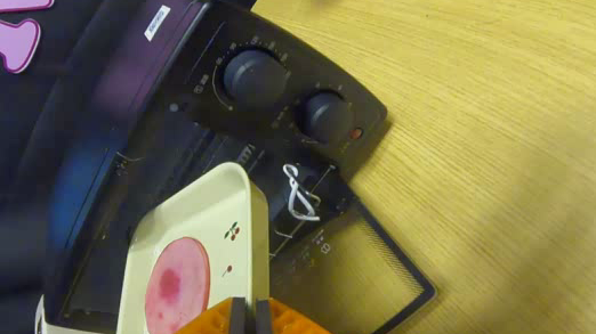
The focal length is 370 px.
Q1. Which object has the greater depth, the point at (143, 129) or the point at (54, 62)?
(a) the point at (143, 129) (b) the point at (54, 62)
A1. (b) the point at (54, 62)

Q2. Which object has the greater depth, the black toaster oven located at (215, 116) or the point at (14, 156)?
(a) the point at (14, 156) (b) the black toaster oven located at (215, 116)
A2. (a) the point at (14, 156)

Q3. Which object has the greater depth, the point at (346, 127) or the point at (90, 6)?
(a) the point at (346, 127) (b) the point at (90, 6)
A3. (b) the point at (90, 6)

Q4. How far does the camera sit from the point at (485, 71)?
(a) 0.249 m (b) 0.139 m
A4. (a) 0.249 m

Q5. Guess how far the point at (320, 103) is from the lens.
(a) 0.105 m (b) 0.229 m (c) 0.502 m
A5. (b) 0.229 m

